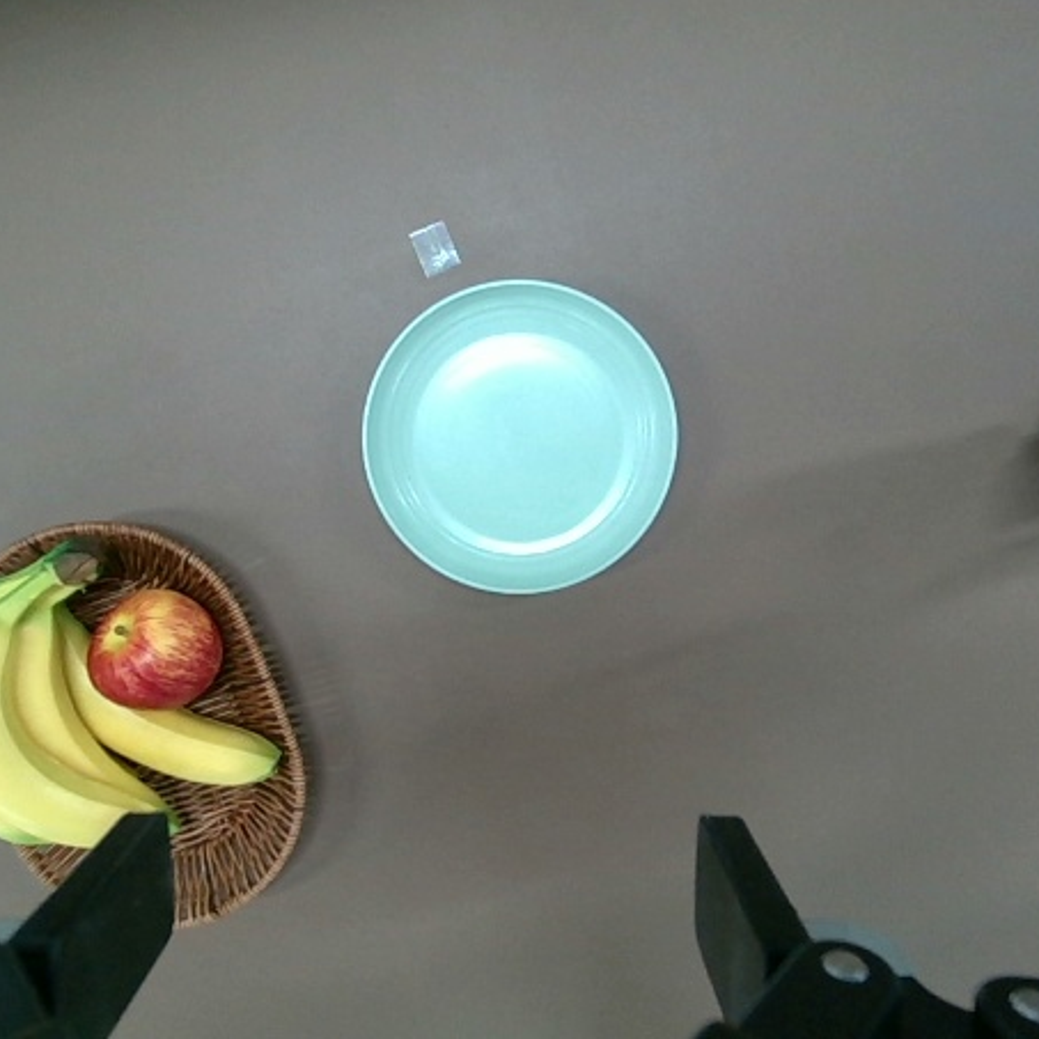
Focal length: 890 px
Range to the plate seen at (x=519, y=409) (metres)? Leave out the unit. 0.58
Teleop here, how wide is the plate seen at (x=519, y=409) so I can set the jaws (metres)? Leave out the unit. 0.20
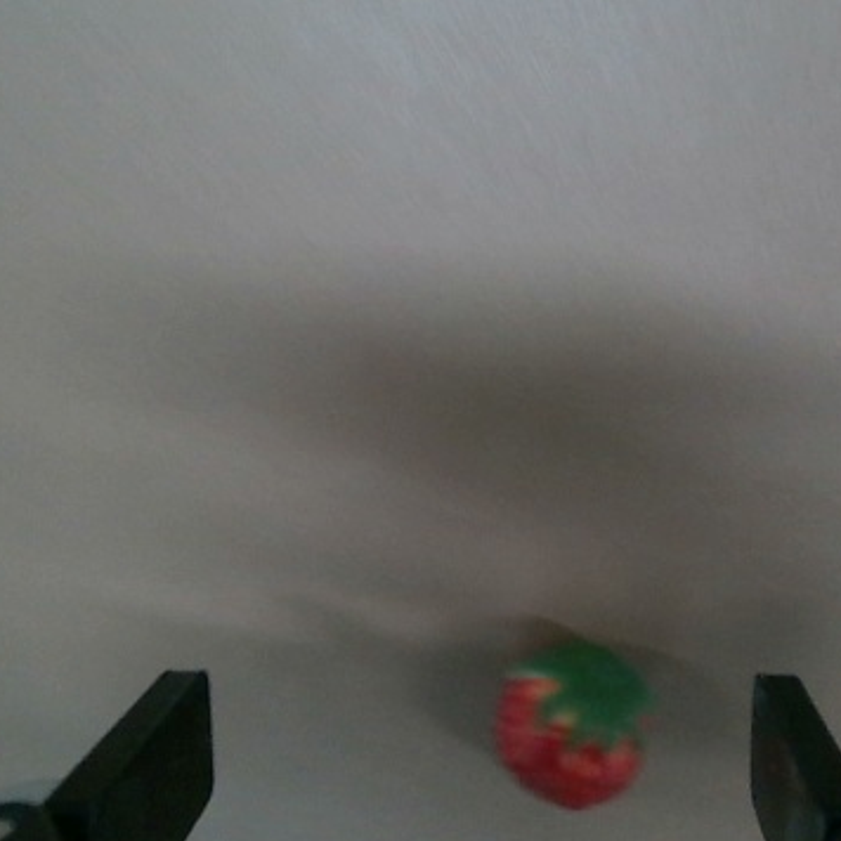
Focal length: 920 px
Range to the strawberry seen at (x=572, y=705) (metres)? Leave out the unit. 0.18
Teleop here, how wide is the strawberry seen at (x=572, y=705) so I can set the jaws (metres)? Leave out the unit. 0.03
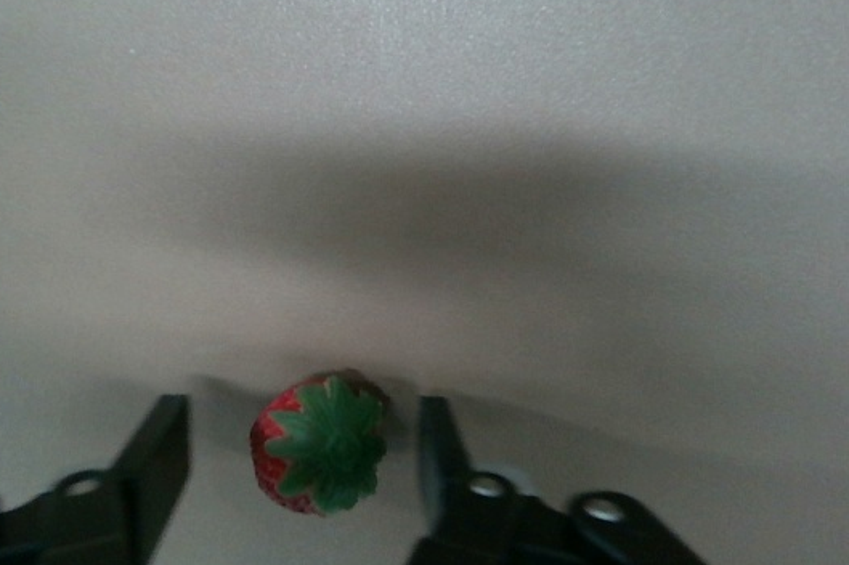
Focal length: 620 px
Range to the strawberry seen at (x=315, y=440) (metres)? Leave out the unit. 0.14
